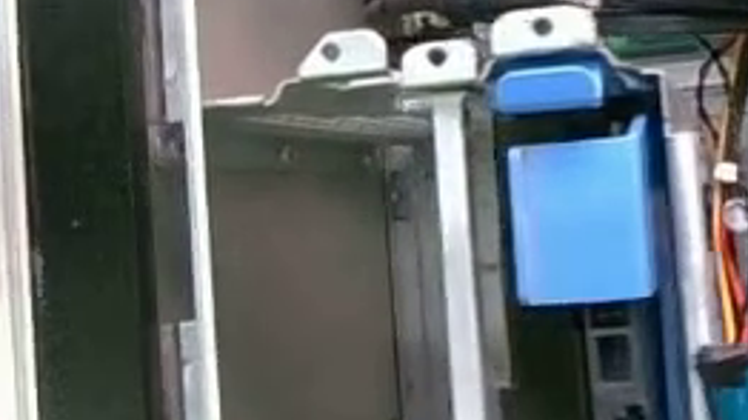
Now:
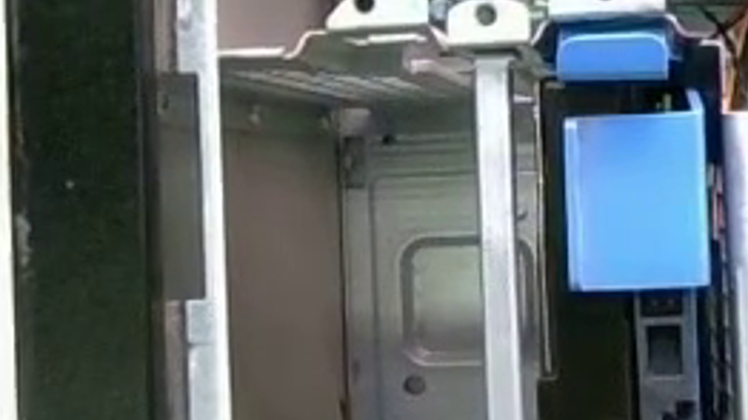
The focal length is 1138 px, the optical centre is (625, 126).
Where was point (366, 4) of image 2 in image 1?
[333, 53]
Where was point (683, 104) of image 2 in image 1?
[627, 129]
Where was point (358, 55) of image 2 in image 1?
[344, 99]
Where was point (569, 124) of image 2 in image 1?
[513, 152]
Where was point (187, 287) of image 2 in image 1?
[179, 311]
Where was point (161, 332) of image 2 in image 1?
[157, 352]
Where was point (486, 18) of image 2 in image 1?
[438, 59]
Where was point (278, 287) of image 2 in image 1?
[316, 313]
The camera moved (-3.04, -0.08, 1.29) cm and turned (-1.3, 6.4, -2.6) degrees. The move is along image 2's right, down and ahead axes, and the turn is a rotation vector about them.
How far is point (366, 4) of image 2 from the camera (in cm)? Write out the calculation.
Match in image 1: (333, 53)
Lens distortion: small
With the camera's turn undone = (333, 53) rotated by (1.3, -6.4, 2.6) degrees = (197, 7)
Disparity in x = 197 - 366 = -169 px
Pixels from centre = 197 - 625 = -428 px
Depth = (focal length * move right - pixels from centre * move ahead) / disparity = (1138 * (-3.04) - (-428) * 1.29) / (-169) = (-3459.52 - (-552.12)) / (-169) = -2907.4 / (-169) = 17.2 cm
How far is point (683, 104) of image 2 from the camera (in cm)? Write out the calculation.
Match in image 1: (627, 129)
Lens distortion: small
With the camera's turn undone = (627, 129) rotated by (1.3, -6.4, 2.6) degrees = (500, 100)
Disparity in x = 500 - 683 = -183 px
Pixels from centre = 500 - 625 = -125 px
Depth = (focal length * move right - pixels from centre * move ahead) / disparity = (1138 * (-3.04) - (-125) * 1.29) / (-183) = (-3459.52 - (-161.25)) / (-183) = -3298.27 / (-183) = 18.0 cm
